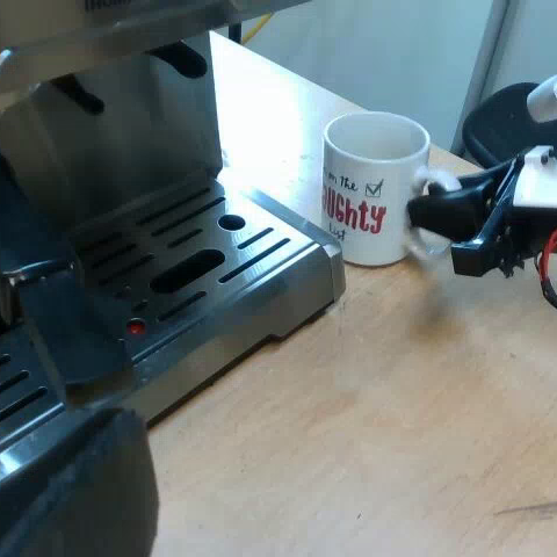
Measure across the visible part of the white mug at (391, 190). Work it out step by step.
Actual size ~ 11.7 cm
Edge pixels: (391, 114), (391, 262)
Size in the image = 262 - 114 = 148 px
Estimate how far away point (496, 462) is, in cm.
44.1
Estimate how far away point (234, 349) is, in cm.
43.7
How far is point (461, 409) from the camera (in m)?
0.47
